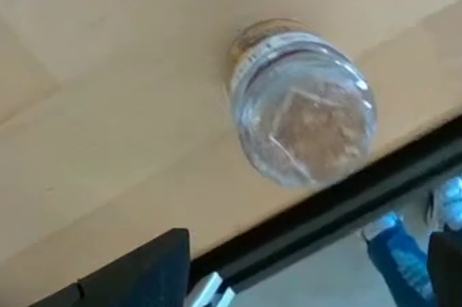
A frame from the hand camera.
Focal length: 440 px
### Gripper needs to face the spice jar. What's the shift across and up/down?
Left 0.002 metres / up 0.036 metres

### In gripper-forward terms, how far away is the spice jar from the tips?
0.017 metres

